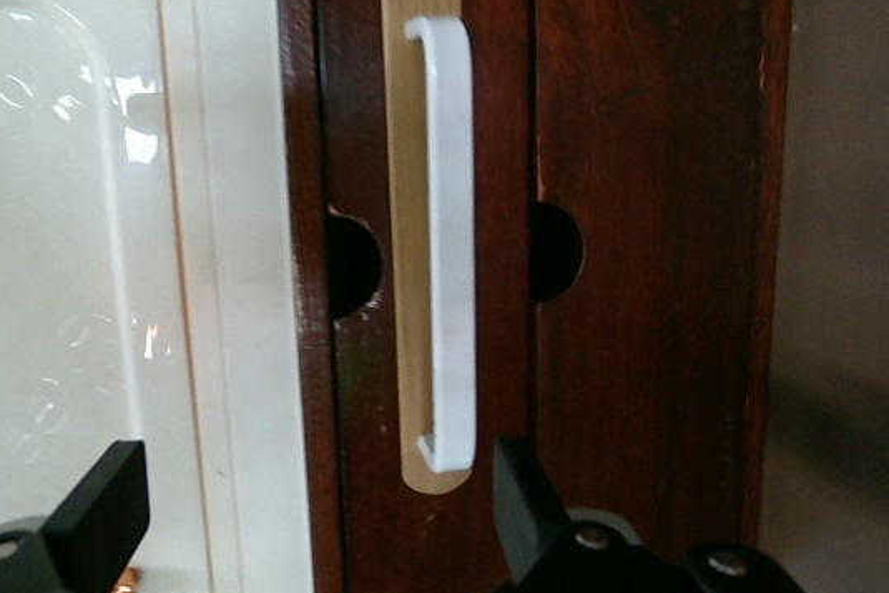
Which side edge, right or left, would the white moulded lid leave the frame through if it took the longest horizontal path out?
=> Right.
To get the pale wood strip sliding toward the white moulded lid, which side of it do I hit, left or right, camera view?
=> Right.
